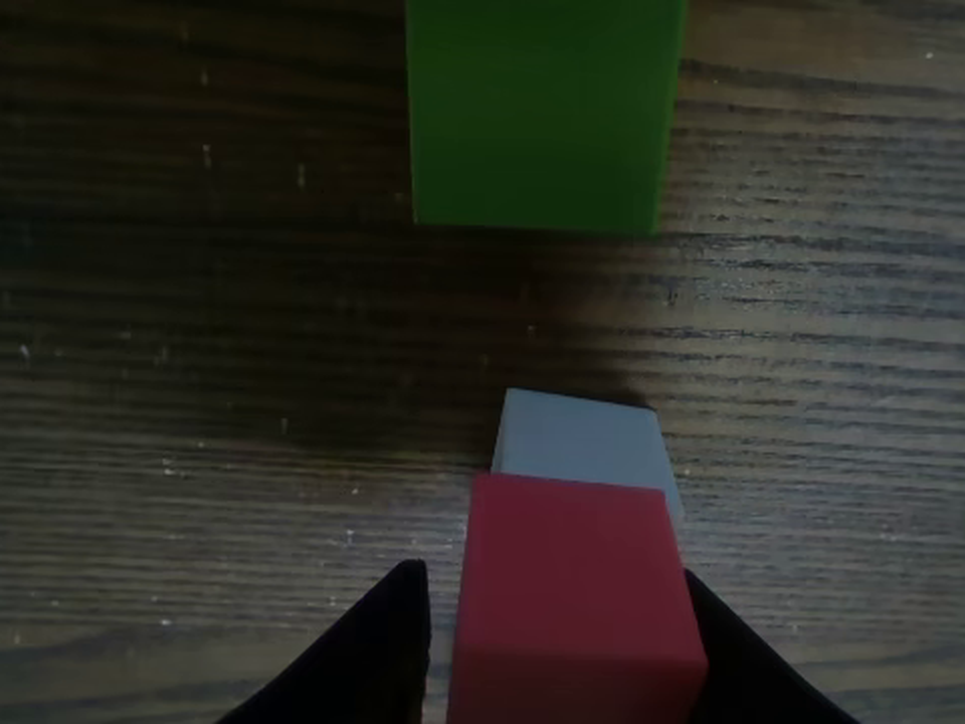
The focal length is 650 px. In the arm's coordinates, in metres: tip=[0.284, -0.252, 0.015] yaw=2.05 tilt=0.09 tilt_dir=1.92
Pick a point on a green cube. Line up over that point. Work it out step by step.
Green cube: pixel (543, 109)
Where the gripper would land: (532, 492)
Gap right in the picture ~ 0.002 m
Gap up in the picture ~ 0.070 m
Picture right, in the arm's axes = (cos(yaw), sin(yaw)) = (cos(2.05), sin(2.05)) = (-0.461, 0.887)
Picture up, in the arm's axes = (-sin(yaw), cos(yaw)) = (-0.887, -0.461)
Move = gap right * picture right + gap up * picture up = 0.002 * (-0.461, 0.887) + 0.070 * (-0.887, -0.461) = (-0.063, -0.030) m
New position = tip + move = (0.284, -0.252) + (-0.063, -0.030) = (0.221, -0.282) m
Distance to move = sqrt((-0.063)**2 + (-0.030)**2) = 0.070 m
Lined up before the move (within 0.02 m)? 0.070 >= 0.02, so no
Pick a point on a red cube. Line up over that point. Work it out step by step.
Red cube: pixel (569, 612)
Where the gripper would land: (532, 492)
Gap right in the picture ~ 0.003 m
Gap up in the picture ~ 0.022 m, ignoring height (the point only appears below the landing spot because of the viewpoint)
Picture right, in the arm's axes = (cos(yaw), sin(yaw)) = (cos(2.05), sin(2.05)) = (-0.461, 0.887)
Picture up, in the arm's axes = (-sin(yaw), cos(yaw)) = (-0.887, -0.461)
Move = gap right * picture right + gap up * picture up = 0.003 * (-0.461, 0.887) + 0.022 * (-0.887, -0.461) = (-0.021, -0.007) m
New position = tip + move = (0.284, -0.252) + (-0.021, -0.007) = (0.263, -0.259) m
Distance to move = sqrt((-0.021)**2 + (-0.007)**2) = 0.022 m
Lined up before the move (within 0.02 m)? 0.022 >= 0.02, so no
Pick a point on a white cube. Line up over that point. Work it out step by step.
White cube: pixel (588, 443)
Where the gripper would land: (532, 492)
Gap right in the picture ~ 0.009 m
Gap up in the picture ~ 0.019 m
Picture right, in the arm's axes = (cos(yaw), sin(yaw)) = (cos(2.05), sin(2.05)) = (-0.461, 0.887)
Picture up, in the arm's axes = (-sin(yaw), cos(yaw)) = (-0.887, -0.461)
Move = gap right * picture right + gap up * picture up = 0.009 * (-0.461, 0.887) + 0.019 * (-0.887, -0.461) = (-0.021, -0.001) m
New position = tip + move = (0.284, -0.252) + (-0.021, -0.001) = (0.263, -0.253) m
Distance to move = sqrt((-0.021)**2 + (-0.001)**2) = 0.021 m
Lined up before the move (within 0.02 m)? 0.021 >= 0.02, so no
